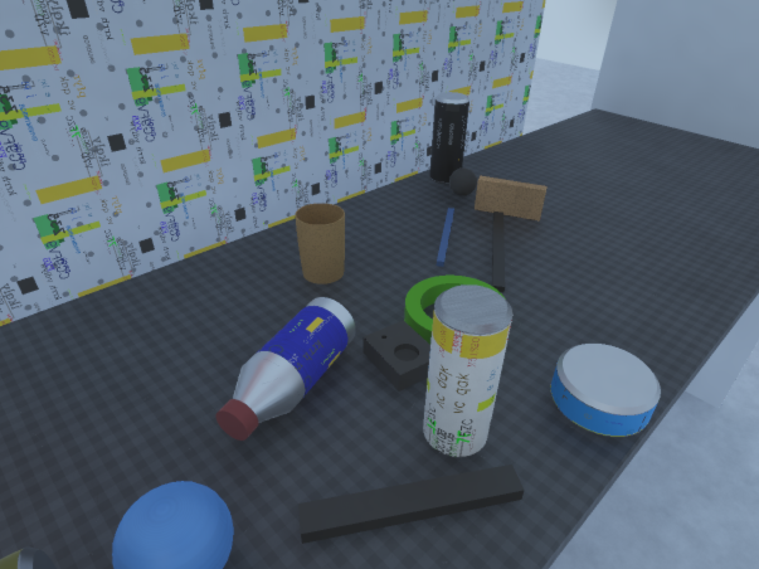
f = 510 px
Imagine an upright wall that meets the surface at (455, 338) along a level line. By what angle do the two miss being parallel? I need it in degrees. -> 0 deg.
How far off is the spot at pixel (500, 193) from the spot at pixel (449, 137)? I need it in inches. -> 5 in.
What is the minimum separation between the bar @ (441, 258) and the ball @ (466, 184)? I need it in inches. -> 2 in.
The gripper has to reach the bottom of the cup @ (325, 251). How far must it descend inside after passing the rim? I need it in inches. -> 3 in.
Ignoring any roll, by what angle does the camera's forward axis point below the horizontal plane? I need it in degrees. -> 35 deg.
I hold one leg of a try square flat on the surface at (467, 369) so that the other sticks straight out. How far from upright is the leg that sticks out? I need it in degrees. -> 90 deg.
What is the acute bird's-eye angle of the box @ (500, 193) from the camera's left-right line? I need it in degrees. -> 21 deg.
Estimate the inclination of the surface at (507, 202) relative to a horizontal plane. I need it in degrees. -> 90 deg.
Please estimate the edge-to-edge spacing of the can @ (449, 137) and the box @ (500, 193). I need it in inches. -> 3 in.
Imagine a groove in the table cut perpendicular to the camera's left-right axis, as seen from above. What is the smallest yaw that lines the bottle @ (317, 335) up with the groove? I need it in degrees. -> 27 deg.
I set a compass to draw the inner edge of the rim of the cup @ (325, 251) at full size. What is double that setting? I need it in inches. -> 2 in.
